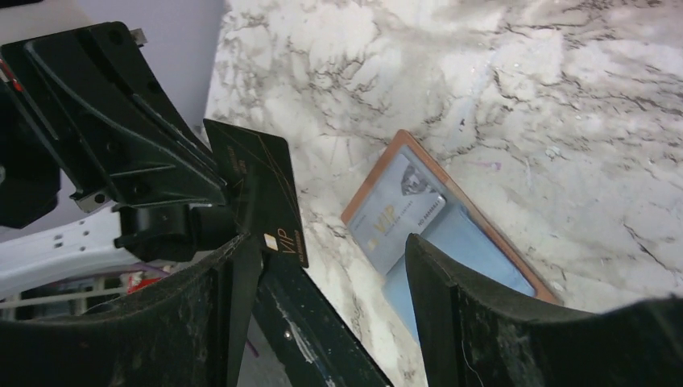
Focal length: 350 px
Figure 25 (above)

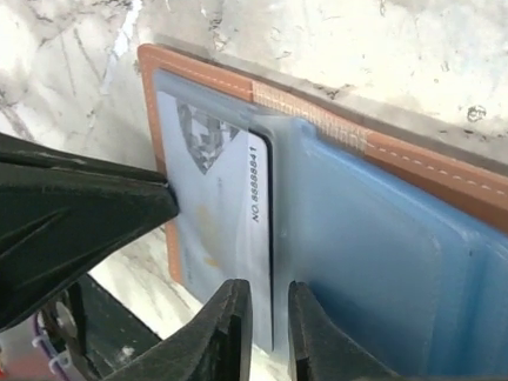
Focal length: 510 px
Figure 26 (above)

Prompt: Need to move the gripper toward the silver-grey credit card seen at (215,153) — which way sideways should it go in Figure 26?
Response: left

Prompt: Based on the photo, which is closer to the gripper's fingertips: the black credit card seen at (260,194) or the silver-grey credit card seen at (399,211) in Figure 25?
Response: the black credit card

